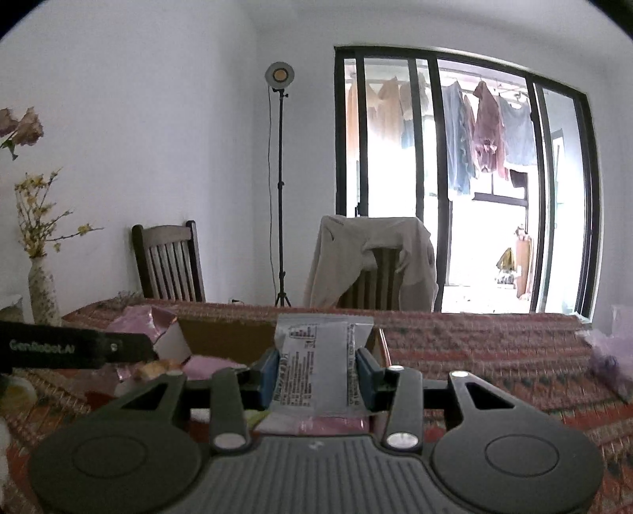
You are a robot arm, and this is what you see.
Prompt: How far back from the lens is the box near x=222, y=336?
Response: 1.4 feet.

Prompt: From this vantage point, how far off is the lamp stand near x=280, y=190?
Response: 5.6 feet.

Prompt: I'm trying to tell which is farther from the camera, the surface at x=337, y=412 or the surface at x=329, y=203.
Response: The surface at x=329, y=203.

